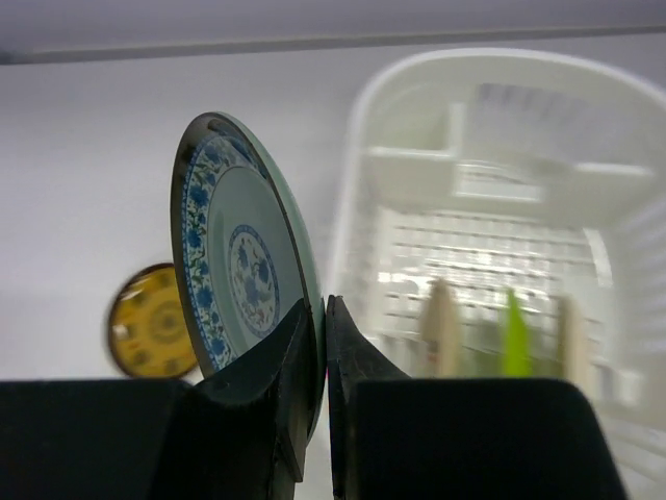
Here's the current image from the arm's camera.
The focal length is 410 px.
1. Point to a white dish rack.
(468, 71)
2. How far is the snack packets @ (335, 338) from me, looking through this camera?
This photo doesn't show any snack packets.
3. Range to the spot at pixel (451, 192)?
18.6 in
4. For this image, determine the depth of the teal-blue patterned plate.
8.4 in
5. Point to an amber-yellow plate.
(152, 324)
6. Say the depth of the spot at pixel (312, 289).
5.2 in
